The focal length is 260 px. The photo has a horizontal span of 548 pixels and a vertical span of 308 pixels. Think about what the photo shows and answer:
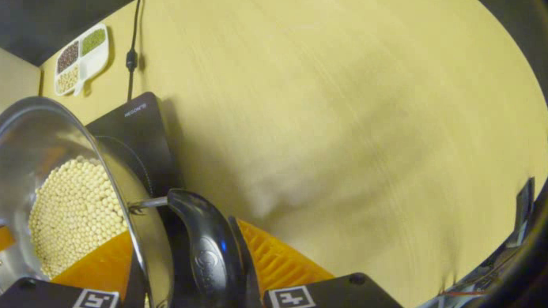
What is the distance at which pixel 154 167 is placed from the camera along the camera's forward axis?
255 mm

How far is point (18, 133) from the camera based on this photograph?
0.479 ft

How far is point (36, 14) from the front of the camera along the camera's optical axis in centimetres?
26.5

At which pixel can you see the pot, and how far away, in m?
[61, 204], 0.183 m

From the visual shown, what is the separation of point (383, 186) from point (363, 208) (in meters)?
0.04

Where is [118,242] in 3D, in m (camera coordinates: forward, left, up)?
(0.108, 0.075, -0.056)

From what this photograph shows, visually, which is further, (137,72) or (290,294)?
(137,72)

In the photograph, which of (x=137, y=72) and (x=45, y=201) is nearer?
(x=45, y=201)

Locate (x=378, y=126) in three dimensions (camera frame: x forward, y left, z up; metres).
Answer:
(0.286, -0.127, 0.031)

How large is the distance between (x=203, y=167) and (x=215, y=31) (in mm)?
245

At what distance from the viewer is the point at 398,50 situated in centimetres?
30.6

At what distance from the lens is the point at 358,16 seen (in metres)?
0.33

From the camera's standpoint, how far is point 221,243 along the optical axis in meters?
0.11

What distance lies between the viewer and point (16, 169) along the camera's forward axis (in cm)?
16.4

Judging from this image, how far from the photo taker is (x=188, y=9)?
1.229ft

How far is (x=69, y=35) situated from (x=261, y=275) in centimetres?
64.4

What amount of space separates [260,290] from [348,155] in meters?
0.22
